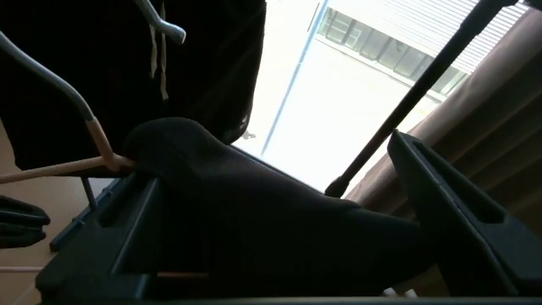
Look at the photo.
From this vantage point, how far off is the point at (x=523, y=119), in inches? 22.7 in
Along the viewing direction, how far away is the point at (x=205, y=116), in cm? 67.3 cm
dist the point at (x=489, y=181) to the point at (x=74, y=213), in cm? 141.3 cm
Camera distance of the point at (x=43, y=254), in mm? 974 mm
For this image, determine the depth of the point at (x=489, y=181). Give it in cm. 68.6 cm
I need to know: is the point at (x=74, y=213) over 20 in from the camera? yep
